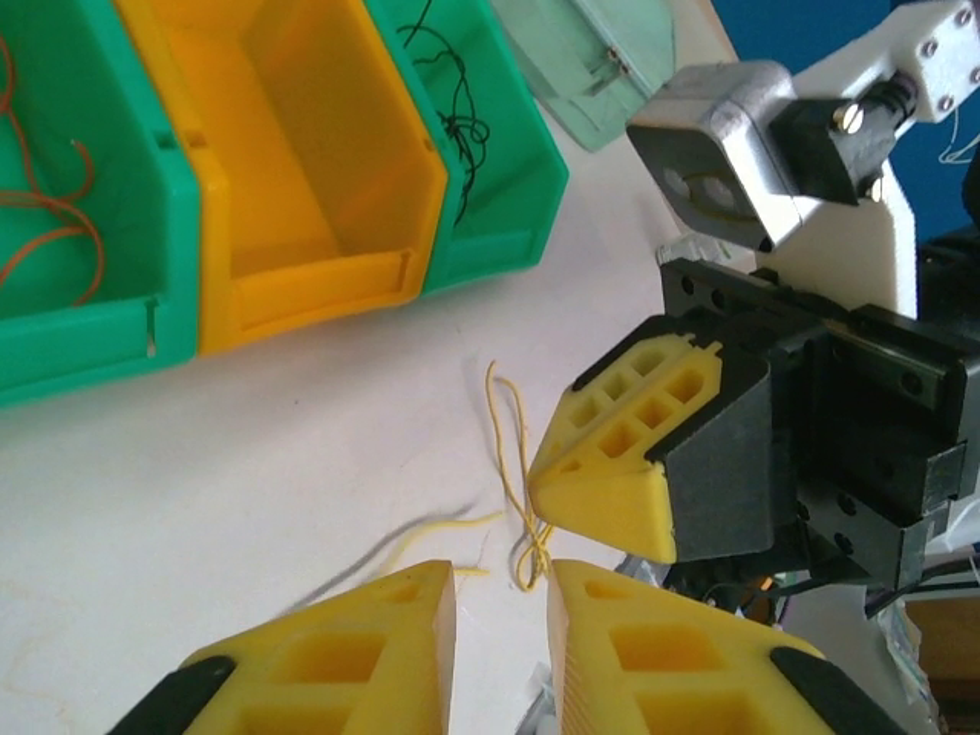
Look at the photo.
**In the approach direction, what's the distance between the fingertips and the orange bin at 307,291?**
About 0.167 m

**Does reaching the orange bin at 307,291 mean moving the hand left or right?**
Left

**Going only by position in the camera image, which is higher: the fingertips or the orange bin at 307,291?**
The orange bin at 307,291

